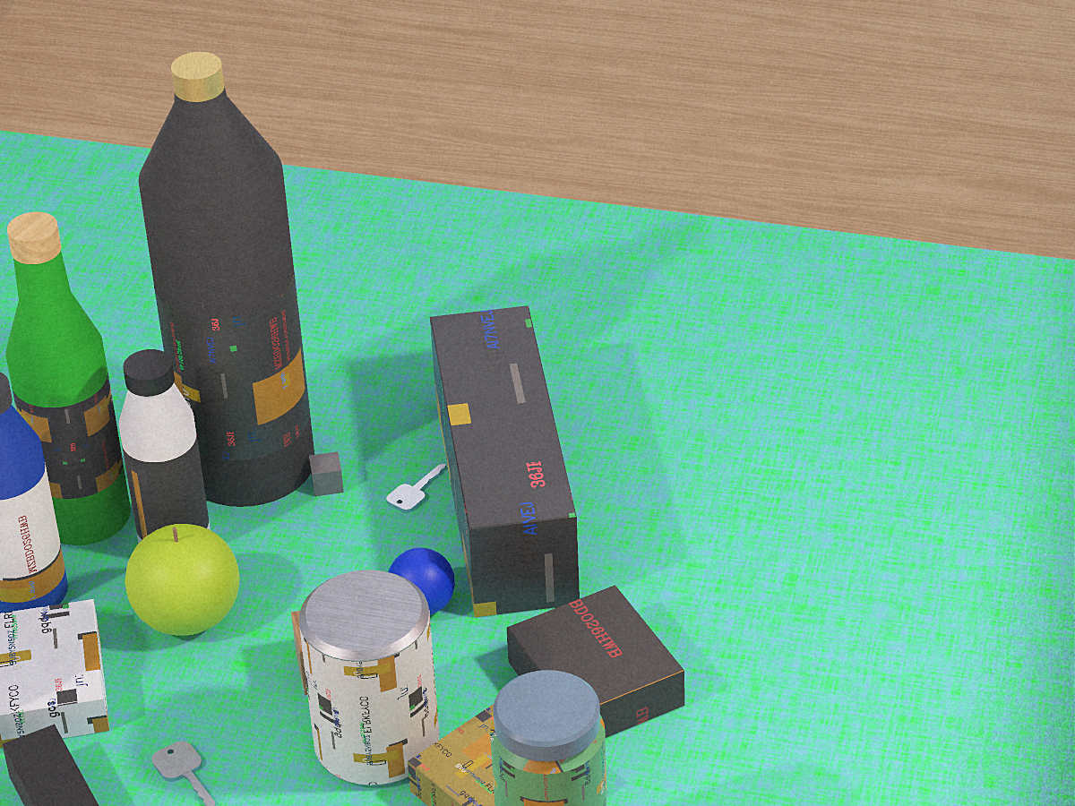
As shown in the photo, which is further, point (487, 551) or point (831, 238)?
point (831, 238)

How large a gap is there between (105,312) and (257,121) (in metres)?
1.36

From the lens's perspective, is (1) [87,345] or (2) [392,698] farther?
(1) [87,345]

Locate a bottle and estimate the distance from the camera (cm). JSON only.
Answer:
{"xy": [227, 289], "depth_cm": 175.0}

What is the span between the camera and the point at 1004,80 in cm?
337.3

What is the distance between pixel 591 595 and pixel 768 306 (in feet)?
1.14

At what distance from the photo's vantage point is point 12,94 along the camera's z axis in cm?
342.4

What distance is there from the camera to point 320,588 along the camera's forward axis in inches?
64.54

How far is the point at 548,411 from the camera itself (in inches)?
71.23

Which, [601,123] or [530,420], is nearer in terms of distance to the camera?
[530,420]

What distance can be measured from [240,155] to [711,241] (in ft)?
1.53

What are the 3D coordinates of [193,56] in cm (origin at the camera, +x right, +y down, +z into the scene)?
(-20.4, -20.6, 170.5)

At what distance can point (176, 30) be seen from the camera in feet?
11.55

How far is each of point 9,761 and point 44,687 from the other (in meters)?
0.06

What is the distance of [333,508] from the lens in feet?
6.10

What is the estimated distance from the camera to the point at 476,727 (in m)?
1.67

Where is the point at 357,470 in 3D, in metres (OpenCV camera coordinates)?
(-0.118, 0.044, 1.886)

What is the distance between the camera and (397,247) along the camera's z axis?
6.807ft
